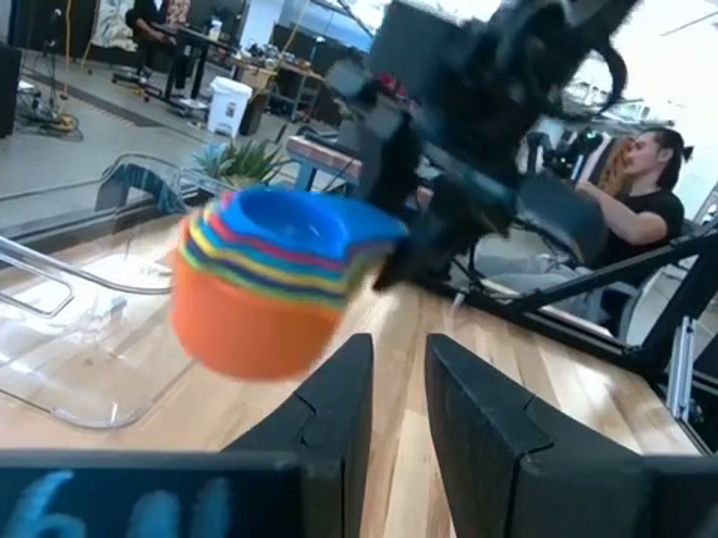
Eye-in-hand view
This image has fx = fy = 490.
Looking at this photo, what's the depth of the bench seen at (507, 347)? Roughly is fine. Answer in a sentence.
The camera is separated from the bench seen at (507, 347) by 0.66 metres.
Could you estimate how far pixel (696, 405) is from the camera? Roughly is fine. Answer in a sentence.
The camera sees pixel (696, 405) at a depth of 0.74 metres.
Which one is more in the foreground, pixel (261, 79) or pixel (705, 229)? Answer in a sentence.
Comparing pixel (261, 79) and pixel (705, 229), the smaller distance from the camera belongs to pixel (705, 229).
